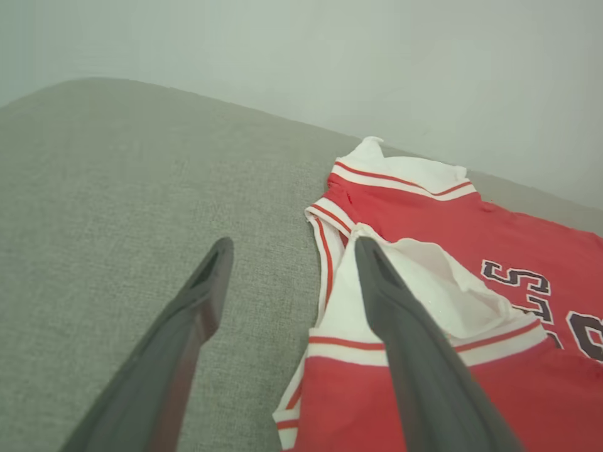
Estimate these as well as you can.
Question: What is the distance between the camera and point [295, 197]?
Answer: Around 26.7 centimetres.

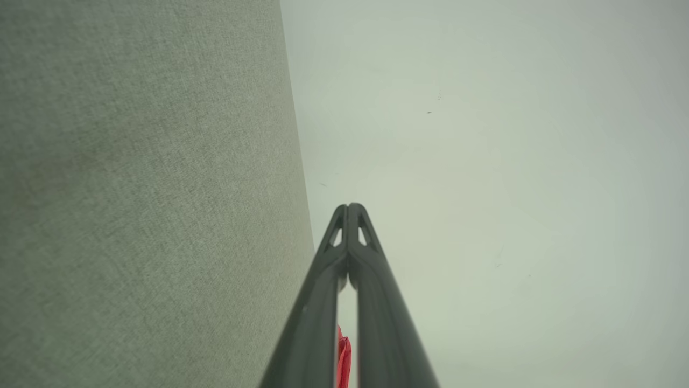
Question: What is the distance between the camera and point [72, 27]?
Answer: Around 10.8 centimetres.

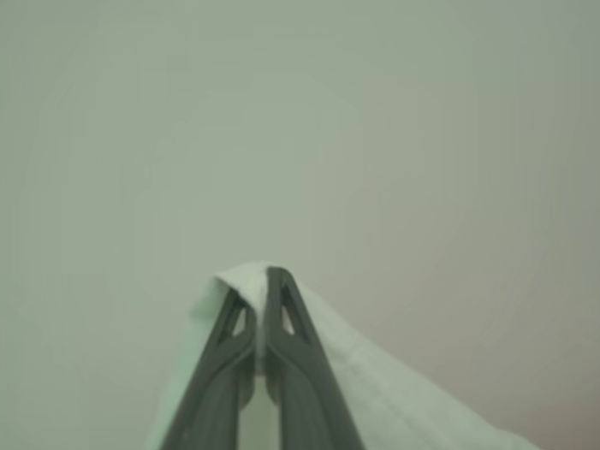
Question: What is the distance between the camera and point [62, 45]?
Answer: Around 29.2 centimetres.

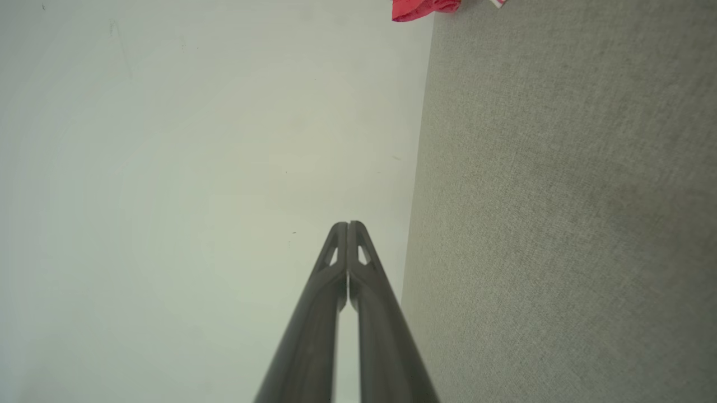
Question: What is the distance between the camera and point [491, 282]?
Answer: Around 21.7 centimetres.

